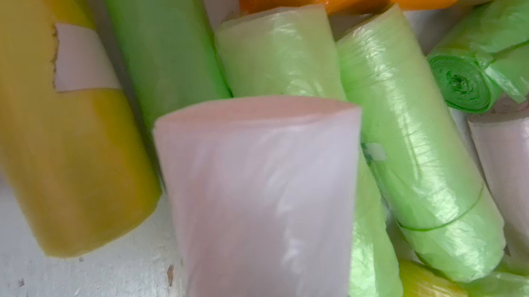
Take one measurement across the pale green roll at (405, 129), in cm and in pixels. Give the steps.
Actual size ≈ 13.6 cm
Edge pixels: (356, 26), (477, 278)
Size in the image = √((477 - 356)² + (278 - 26)²) = 280 px
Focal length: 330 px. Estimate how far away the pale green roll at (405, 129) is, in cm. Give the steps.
Distance from the camera = focal length × actual size / size in the image = 330 × 13.6 / 280 = 16.0 cm
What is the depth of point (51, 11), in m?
0.12
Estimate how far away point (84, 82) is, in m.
0.12
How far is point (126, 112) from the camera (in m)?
0.14
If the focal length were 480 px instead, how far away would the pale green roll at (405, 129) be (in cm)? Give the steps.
Distance from the camera = focal length × actual size / size in the image = 480 × 13.6 / 280 = 23.3 cm
